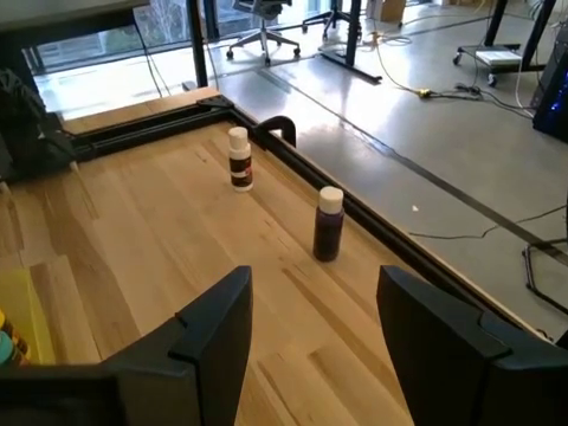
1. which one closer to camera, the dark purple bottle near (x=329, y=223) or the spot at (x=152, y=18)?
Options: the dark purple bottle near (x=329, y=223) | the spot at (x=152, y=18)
the dark purple bottle near (x=329, y=223)
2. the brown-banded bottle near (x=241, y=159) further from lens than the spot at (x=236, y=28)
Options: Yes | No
No
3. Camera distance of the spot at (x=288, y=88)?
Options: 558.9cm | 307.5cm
307.5cm
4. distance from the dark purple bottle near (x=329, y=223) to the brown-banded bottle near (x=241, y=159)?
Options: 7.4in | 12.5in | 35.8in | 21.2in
7.4in
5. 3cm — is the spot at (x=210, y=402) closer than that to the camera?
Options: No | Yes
No
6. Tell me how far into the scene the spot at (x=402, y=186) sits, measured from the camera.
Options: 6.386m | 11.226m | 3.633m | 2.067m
2.067m
